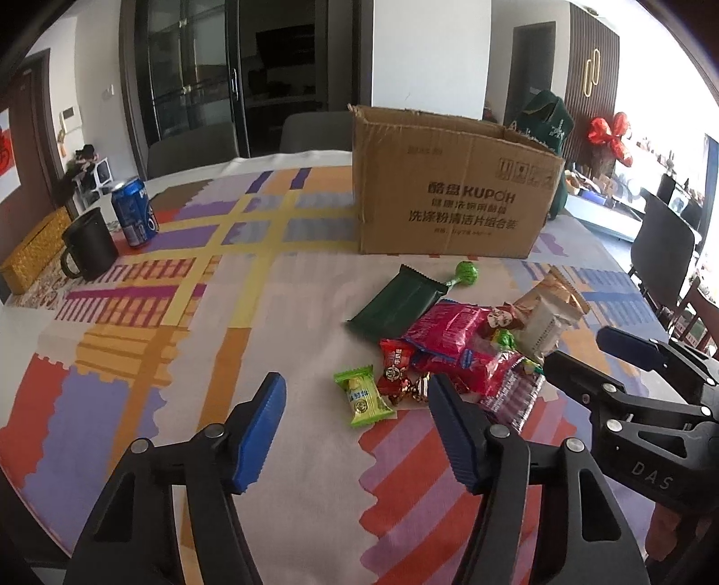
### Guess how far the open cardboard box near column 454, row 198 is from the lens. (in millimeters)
255 mm

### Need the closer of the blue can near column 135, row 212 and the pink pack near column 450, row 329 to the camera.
the pink pack

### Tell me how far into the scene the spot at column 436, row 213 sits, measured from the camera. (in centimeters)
26.9 cm

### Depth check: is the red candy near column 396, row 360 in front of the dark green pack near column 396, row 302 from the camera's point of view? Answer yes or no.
yes

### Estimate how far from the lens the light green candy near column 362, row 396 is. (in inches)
7.0 in

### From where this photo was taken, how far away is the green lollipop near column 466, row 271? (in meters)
0.265 m

